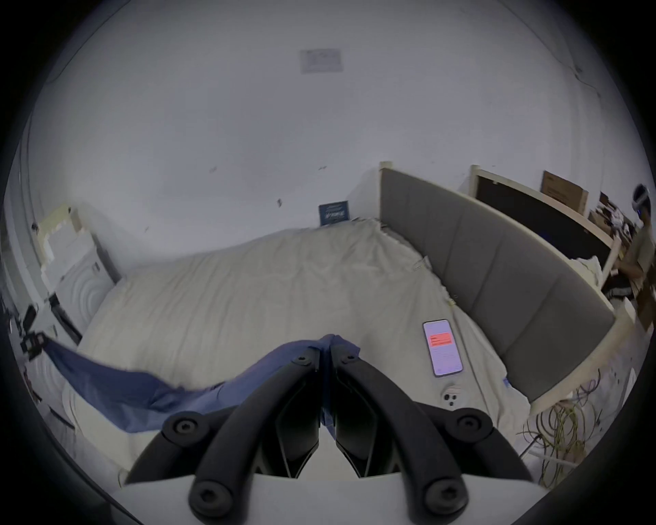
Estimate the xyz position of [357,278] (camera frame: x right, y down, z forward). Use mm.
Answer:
(106, 56, 683)

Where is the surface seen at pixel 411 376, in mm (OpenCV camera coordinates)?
(200, 270, 385)

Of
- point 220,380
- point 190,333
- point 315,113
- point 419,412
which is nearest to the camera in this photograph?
point 419,412

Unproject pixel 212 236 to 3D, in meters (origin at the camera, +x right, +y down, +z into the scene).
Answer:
(-0.732, -0.169, 1.089)

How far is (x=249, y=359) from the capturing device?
473mm

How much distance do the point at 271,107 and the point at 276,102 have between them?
0.041m

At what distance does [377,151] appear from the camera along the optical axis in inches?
38.77

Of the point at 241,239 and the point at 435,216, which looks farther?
the point at 241,239

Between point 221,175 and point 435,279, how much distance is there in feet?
3.766

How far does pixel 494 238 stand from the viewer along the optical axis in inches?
13.47

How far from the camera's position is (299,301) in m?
0.636

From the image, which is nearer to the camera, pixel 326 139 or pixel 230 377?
pixel 230 377

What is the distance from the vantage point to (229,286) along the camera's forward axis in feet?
2.441

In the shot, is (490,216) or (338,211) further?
(338,211)

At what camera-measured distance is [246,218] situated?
1.079 meters

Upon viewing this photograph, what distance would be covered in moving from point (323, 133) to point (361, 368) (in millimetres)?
1103

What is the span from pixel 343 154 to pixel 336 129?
14.8 cm

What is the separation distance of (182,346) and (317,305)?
1.618ft

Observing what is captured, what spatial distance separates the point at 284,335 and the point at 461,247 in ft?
1.863

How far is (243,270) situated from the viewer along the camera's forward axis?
0.829 m

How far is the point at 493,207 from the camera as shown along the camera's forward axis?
103.6 cm

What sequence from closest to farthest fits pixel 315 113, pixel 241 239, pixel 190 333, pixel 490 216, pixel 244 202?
1. pixel 490 216
2. pixel 190 333
3. pixel 315 113
4. pixel 244 202
5. pixel 241 239

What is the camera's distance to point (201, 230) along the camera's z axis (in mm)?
1052
